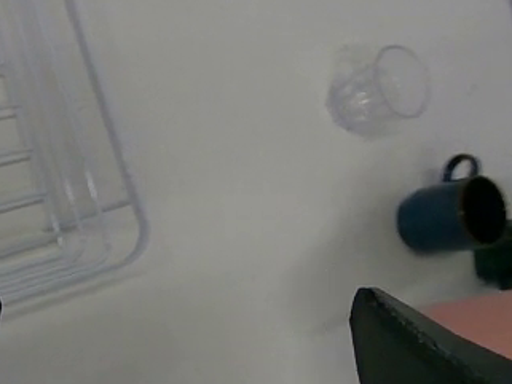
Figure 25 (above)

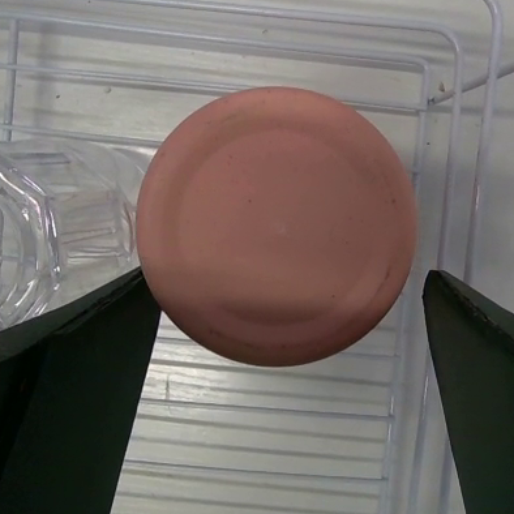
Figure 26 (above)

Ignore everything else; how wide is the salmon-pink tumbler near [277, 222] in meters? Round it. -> 0.06 m
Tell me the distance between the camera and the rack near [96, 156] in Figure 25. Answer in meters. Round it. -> 0.46 m
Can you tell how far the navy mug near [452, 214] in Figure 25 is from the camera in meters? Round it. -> 0.53 m
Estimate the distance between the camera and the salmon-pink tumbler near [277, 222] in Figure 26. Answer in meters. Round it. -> 0.11 m
